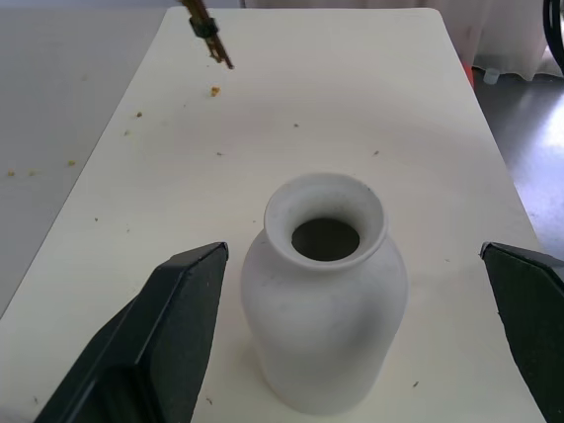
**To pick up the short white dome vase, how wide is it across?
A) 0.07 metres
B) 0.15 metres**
A) 0.07 metres

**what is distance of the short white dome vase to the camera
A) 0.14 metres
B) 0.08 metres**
A) 0.14 metres

